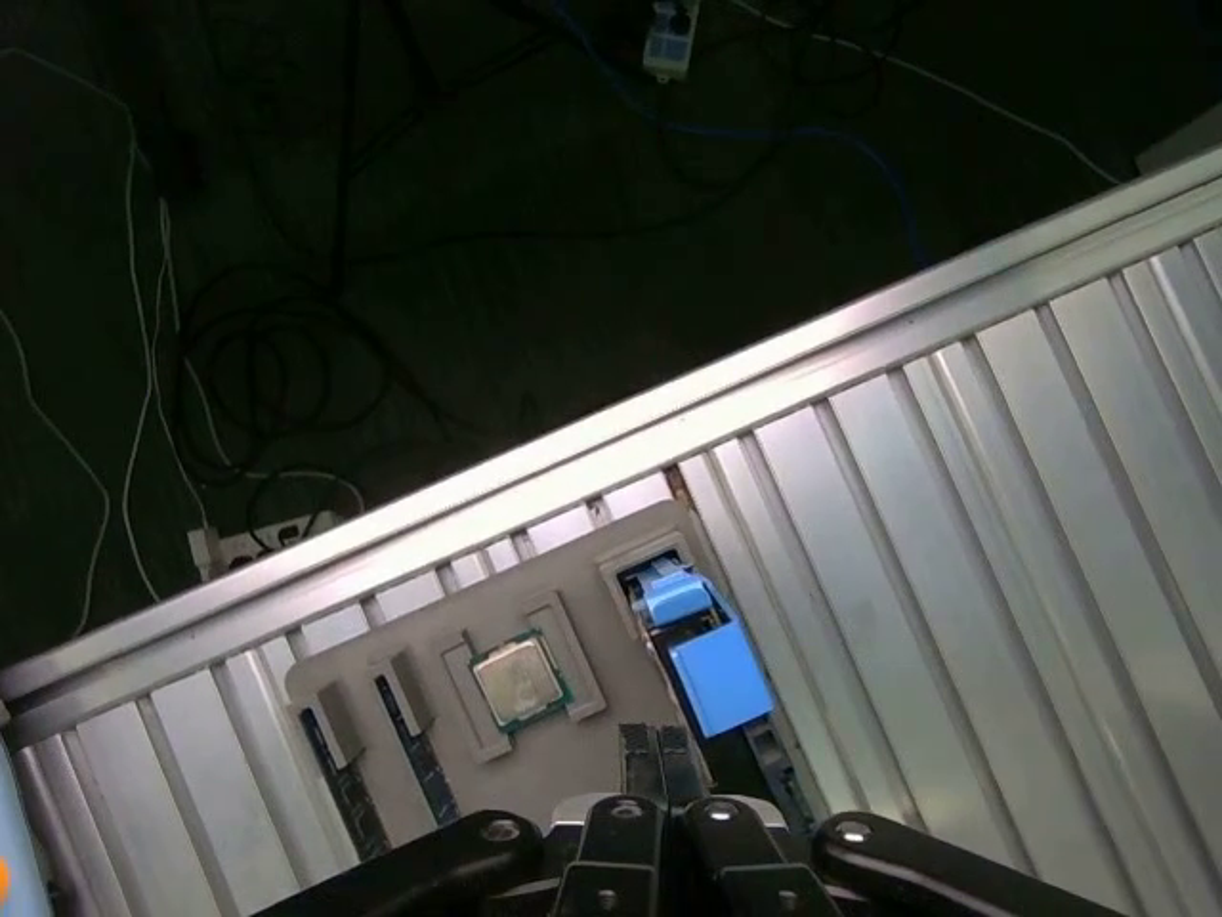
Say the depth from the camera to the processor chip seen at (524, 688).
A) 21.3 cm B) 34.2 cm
B
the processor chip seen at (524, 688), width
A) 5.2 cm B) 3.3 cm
B
